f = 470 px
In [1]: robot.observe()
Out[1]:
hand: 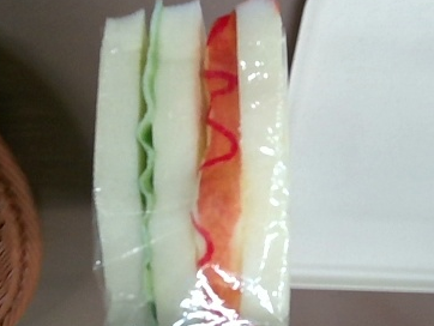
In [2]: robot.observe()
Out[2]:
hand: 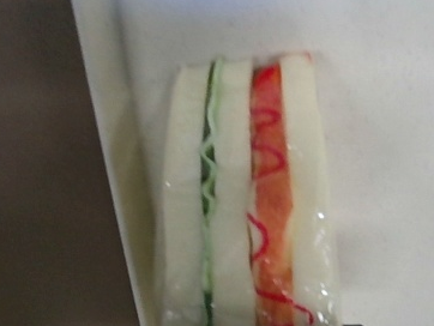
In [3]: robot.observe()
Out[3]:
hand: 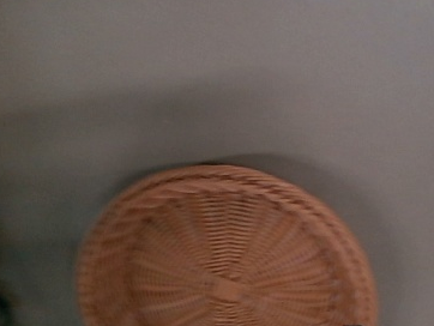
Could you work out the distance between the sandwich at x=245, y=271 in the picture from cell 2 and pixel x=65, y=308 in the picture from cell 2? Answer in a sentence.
The distance of the sandwich at x=245, y=271 in the picture from cell 2 from pixel x=65, y=308 in the picture from cell 2 is about 5.0 in.
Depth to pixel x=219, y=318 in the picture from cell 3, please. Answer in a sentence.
Along the camera's viewing axis, pixel x=219, y=318 in the picture from cell 3 is 19.6 in out.
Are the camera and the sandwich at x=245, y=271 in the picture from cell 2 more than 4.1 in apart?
Yep
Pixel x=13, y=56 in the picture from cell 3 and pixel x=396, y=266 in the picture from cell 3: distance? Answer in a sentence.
Pixel x=13, y=56 in the picture from cell 3 and pixel x=396, y=266 in the picture from cell 3 are 16.9 in apart.
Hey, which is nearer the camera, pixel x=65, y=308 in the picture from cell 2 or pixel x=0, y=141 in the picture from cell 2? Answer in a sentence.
Of pixel x=65, y=308 in the picture from cell 2 and pixel x=0, y=141 in the picture from cell 2, the camera is closer to pixel x=0, y=141 in the picture from cell 2.
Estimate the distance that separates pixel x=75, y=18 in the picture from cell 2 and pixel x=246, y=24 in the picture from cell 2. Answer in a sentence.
The distance separating pixel x=75, y=18 in the picture from cell 2 and pixel x=246, y=24 in the picture from cell 2 is roughly 2.2 in.
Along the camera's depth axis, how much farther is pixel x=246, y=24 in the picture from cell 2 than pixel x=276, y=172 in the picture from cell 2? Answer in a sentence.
From the viewpoint, pixel x=246, y=24 in the picture from cell 2 is farther than pixel x=276, y=172 in the picture from cell 2 by approximately 0.9 in.
